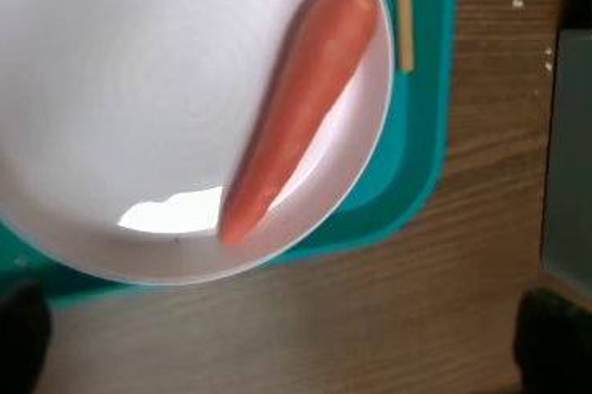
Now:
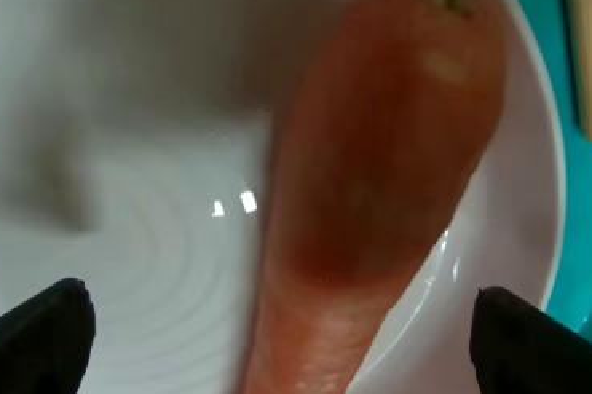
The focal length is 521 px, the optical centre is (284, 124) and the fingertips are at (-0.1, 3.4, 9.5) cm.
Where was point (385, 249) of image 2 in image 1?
[333, 71]
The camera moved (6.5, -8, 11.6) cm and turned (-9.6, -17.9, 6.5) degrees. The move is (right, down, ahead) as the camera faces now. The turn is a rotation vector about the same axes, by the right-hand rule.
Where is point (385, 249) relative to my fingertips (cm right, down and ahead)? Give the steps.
In image 1: (333, 71)
Lens distortion: small
With the camera's turn undone = (333, 71) rotated by (9.6, 17.9, -6.5) degrees = (500, -44)
Parallax in y = -44 - 249 = -293 px
Pixels from centre = -44 - 124 = -168 px
Depth = (focal length × move down - pixels from centre × move ahead) / parallax = (521 × (-8) - (-168) × 11.6) / (-293) = (-4168 - (-1948.8)) / (-293) = -2219.2 / (-293) = 7.6 cm
Right of the camera = (x - centre x) × depth / focal length = (385 - 284) × 7.6 / 521 = 1.5 cm
Down from the camera = (y - centre y) × depth / focal length = (249 - 124) × 7.6 / 521 = 1.8 cm
Offset = (right, down, depth) - fingertips = (1.5, 1.8, 7.6) - (-0.1, 3.4, 9.5) = (1.6, -1.6, -1.9) cm
Between the fingers? no
